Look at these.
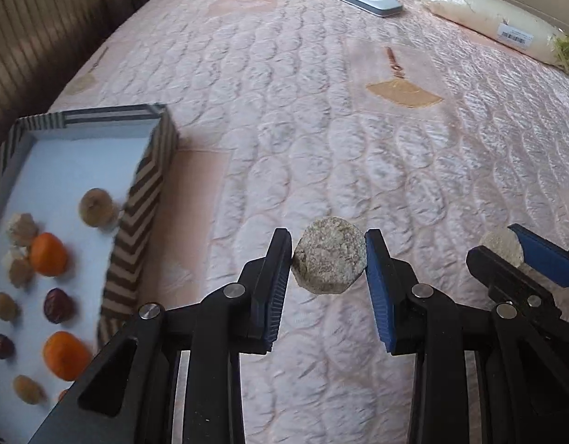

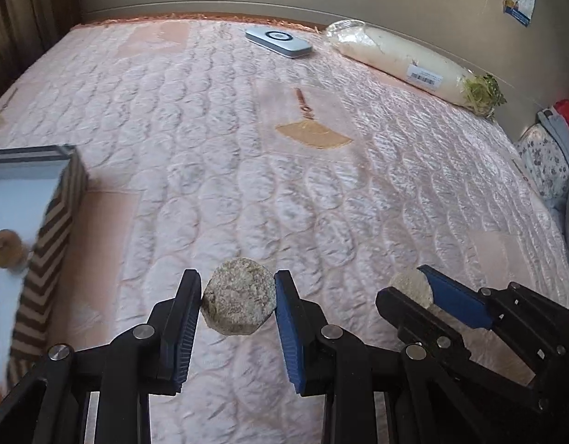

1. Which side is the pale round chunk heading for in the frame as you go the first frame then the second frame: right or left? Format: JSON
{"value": "left"}
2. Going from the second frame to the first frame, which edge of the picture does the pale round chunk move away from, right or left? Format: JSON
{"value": "left"}
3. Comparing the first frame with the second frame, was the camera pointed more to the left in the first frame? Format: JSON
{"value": "yes"}
